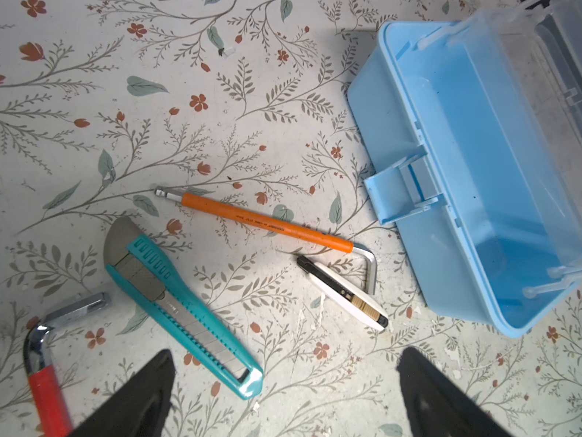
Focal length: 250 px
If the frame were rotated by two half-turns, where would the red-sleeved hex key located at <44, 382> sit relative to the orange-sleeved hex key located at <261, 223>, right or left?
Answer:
Left
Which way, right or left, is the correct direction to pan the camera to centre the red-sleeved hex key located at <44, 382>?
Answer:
Left
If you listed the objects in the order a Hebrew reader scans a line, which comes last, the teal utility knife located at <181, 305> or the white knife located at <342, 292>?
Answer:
The teal utility knife
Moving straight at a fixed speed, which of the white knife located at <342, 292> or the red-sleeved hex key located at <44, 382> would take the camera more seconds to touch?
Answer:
The white knife
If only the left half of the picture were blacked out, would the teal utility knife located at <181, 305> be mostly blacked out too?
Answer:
Yes
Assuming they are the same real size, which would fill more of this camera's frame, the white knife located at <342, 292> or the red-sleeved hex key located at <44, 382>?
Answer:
The red-sleeved hex key
